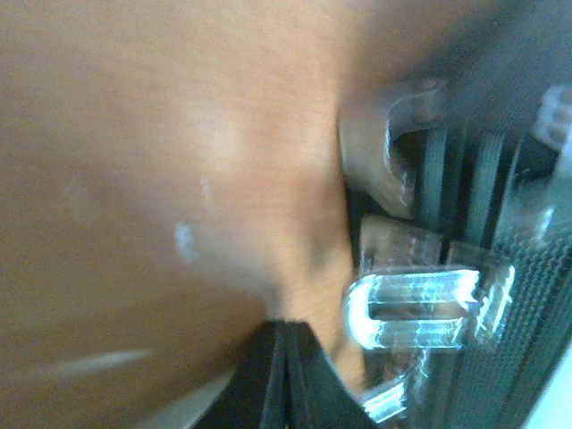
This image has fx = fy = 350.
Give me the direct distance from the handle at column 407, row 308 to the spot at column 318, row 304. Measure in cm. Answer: I'd say 2.9 centimetres.
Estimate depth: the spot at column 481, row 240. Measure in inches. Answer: Around 3.2 inches.
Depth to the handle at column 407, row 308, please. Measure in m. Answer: Estimated at 0.093 metres.
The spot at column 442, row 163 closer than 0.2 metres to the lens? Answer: yep
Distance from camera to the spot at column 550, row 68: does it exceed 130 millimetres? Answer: nope
